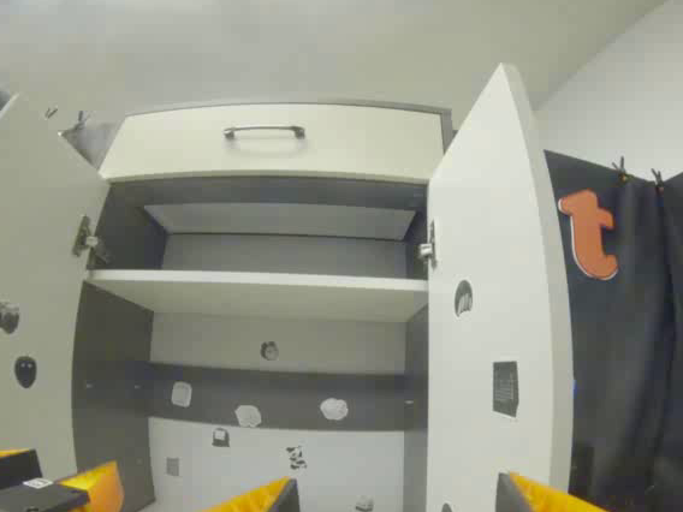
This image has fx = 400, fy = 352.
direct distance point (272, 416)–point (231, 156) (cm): 51
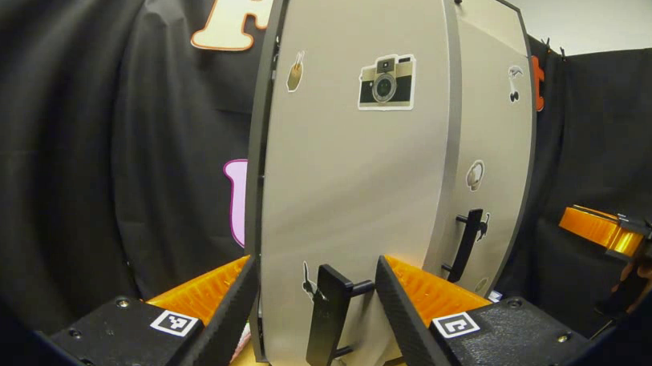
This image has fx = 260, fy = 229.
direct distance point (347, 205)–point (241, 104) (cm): 48
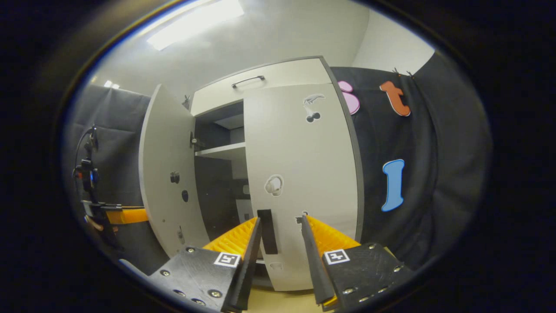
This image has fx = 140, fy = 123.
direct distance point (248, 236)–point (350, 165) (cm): 28
